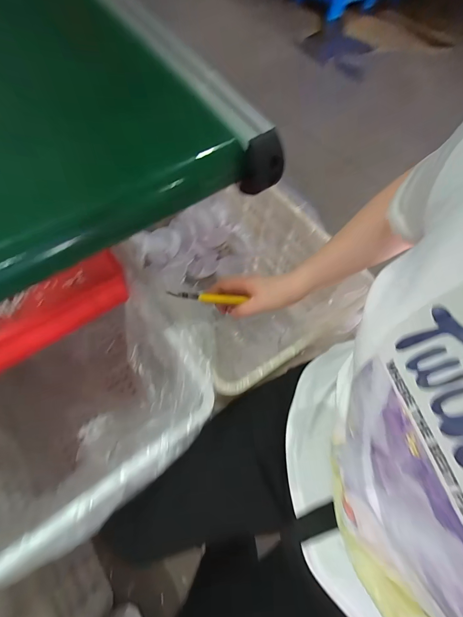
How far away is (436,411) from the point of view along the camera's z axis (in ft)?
0.527

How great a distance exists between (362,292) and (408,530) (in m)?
0.398

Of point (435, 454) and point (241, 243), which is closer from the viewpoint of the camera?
point (435, 454)

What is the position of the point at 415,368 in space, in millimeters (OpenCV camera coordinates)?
(108, 35, 174)

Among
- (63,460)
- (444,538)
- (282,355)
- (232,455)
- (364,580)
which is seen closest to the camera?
(444,538)

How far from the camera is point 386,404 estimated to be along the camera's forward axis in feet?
0.617

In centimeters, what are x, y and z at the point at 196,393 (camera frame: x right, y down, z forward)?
(-5.2, 12.1, 40.7)

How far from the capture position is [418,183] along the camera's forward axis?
31.0cm

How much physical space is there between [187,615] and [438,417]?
593 millimetres

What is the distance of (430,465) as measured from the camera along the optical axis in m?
0.160

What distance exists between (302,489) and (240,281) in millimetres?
279

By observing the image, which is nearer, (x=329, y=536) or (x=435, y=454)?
(x=435, y=454)

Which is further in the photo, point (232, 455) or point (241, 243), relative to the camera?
point (241, 243)

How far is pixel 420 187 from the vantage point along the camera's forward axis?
1.021 ft

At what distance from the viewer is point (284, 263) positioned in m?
0.716

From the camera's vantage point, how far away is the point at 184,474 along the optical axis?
18.76 inches

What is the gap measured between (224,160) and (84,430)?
2.110 feet

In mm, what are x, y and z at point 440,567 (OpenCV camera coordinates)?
(111, 137, 156)

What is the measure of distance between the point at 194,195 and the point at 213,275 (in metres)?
0.476

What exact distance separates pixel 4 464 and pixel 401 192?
2.315 ft

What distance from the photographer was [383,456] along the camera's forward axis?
189 millimetres

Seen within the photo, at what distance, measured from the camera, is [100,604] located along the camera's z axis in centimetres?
71.7

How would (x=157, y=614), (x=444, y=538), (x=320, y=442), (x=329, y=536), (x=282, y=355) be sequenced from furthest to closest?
1. (x=157, y=614)
2. (x=282, y=355)
3. (x=320, y=442)
4. (x=329, y=536)
5. (x=444, y=538)
